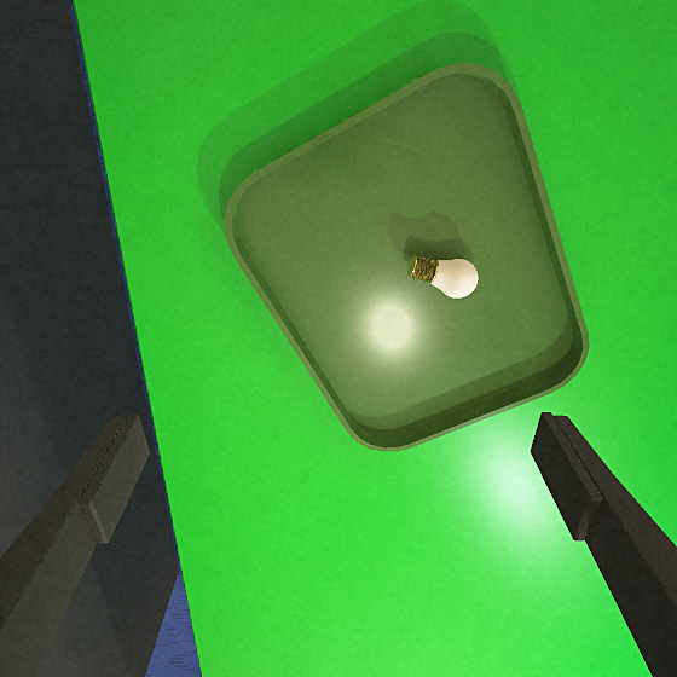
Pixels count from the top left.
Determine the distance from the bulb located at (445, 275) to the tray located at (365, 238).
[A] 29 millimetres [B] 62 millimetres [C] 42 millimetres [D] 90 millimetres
B
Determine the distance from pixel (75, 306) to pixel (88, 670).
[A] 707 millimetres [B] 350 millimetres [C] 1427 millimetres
A
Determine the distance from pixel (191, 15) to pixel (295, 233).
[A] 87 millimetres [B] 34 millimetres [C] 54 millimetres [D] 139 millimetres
D
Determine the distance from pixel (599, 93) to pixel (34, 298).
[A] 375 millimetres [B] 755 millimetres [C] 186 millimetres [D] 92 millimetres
B
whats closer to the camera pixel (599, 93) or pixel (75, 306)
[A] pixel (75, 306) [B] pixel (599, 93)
B
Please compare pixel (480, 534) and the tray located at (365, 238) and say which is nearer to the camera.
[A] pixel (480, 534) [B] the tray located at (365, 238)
B
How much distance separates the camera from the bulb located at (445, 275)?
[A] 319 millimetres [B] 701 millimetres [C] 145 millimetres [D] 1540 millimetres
A
